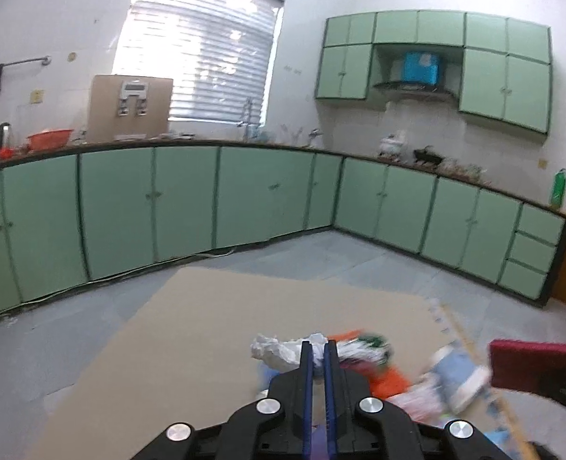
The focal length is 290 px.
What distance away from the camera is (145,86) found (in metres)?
1.449

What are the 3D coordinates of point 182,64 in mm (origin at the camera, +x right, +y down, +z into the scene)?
(-780, -1264, 1835)

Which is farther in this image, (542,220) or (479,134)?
(479,134)

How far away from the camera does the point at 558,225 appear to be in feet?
4.471

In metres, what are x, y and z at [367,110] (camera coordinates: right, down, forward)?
(0.882, -1.344, 2.913)

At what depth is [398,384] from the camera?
0.273 meters

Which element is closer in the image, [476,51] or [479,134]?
[476,51]

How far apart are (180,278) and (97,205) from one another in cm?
108.6

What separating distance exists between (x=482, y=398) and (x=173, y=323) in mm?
448

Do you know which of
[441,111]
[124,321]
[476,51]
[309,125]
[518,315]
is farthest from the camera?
[309,125]

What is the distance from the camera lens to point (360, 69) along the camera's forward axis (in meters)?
2.458

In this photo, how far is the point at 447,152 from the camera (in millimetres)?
2380

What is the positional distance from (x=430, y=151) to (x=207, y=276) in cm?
232.1

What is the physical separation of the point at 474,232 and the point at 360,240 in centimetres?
104.5

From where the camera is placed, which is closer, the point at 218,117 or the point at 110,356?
the point at 110,356

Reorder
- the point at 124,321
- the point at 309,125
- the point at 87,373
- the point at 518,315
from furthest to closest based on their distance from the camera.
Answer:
the point at 309,125
the point at 518,315
the point at 124,321
the point at 87,373

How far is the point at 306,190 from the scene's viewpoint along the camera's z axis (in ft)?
7.901

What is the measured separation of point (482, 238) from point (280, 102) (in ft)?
6.979

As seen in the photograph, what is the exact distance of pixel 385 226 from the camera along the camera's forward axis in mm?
2433

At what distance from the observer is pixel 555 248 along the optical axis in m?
1.392

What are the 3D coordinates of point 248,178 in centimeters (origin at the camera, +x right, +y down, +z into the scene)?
(-23.4, -35.4, 195.0)

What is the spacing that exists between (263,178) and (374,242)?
118.4 centimetres

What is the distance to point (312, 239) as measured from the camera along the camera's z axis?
8.180 feet
